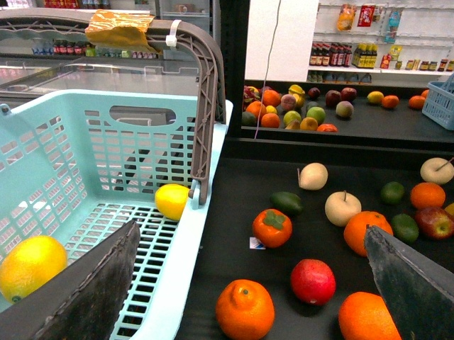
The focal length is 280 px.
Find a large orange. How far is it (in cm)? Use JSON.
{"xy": [245, 306], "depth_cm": 42.6}
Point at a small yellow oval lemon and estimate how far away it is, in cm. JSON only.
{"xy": [171, 196], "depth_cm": 44.3}
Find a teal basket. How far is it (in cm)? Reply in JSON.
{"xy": [84, 170], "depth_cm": 47.6}
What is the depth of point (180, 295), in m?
0.15
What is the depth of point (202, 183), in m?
0.21
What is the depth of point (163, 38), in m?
0.21
